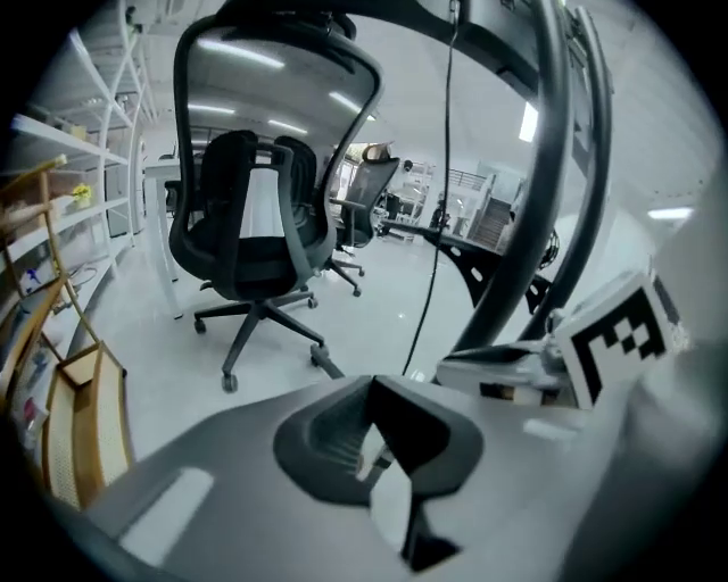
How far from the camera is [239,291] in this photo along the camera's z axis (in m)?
0.386

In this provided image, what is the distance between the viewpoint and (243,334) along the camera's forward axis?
22.57 inches

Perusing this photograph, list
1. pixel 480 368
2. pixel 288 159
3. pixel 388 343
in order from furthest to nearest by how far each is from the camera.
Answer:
pixel 388 343
pixel 288 159
pixel 480 368

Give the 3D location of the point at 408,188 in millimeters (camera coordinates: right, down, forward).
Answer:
(962, -2425, 3644)

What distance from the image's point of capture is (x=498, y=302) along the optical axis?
0.199 meters

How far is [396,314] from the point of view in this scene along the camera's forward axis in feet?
3.824

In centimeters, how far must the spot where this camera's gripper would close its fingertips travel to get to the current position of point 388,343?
82.4

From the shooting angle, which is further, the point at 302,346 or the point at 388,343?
the point at 388,343

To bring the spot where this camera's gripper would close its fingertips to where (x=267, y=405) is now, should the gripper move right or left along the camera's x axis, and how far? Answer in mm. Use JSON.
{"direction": "left", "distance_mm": 53}

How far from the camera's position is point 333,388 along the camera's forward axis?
0.086 m

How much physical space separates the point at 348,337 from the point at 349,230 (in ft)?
2.044

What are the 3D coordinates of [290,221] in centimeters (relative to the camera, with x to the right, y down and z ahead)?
(-19.5, -17.6, 39.4)

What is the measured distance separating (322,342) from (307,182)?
60.3 cm

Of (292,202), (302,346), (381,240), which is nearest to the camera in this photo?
(292,202)

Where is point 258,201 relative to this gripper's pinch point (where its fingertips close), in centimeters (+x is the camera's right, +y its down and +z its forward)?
(-24.6, -24.8, 20.4)

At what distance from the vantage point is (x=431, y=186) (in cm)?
354.0

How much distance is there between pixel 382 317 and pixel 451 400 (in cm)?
103.5

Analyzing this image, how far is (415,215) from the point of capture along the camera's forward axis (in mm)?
3842

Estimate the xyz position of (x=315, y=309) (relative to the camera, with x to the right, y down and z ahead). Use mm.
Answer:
(-314, 115, 1002)

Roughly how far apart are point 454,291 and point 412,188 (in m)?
3.055

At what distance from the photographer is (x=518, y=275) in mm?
174

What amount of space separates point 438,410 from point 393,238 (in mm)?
4003

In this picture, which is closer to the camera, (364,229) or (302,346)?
(302,346)

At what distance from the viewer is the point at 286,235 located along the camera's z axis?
39.0 centimetres

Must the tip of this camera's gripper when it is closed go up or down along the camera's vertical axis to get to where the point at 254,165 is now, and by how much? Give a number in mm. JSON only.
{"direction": "up", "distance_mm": 314}

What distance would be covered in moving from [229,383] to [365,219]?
1150 mm
